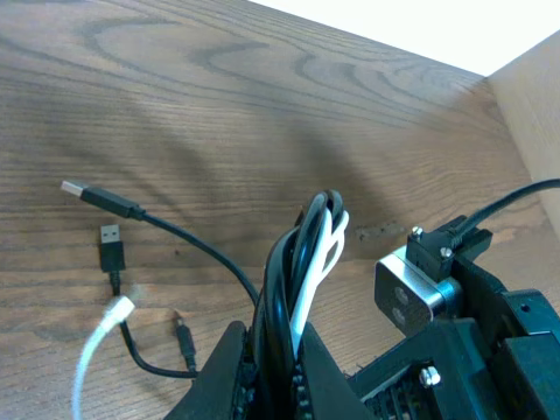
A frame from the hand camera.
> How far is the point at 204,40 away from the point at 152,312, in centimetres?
28.2
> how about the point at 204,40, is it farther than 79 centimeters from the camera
nope
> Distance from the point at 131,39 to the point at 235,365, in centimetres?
35.5
